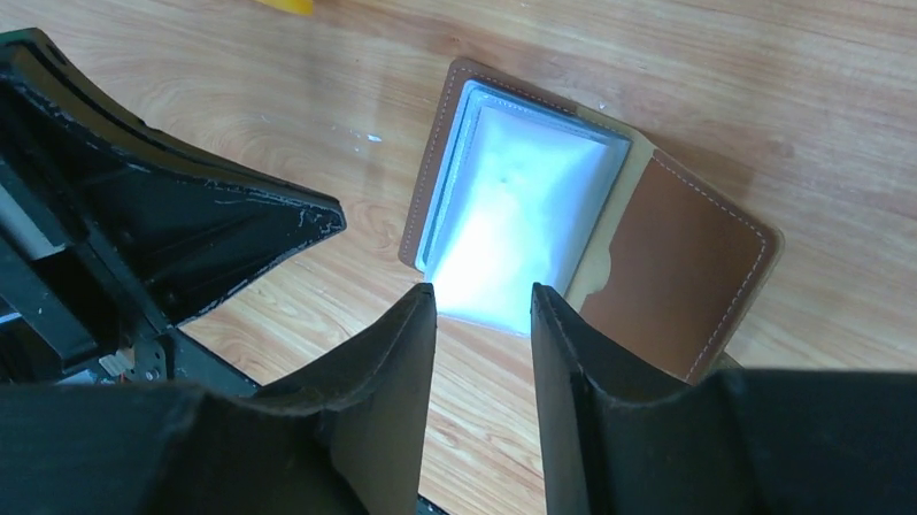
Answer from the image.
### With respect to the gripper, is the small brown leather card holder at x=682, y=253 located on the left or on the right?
My answer: right.

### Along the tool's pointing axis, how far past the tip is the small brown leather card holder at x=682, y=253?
It's 3.6 centimeters.

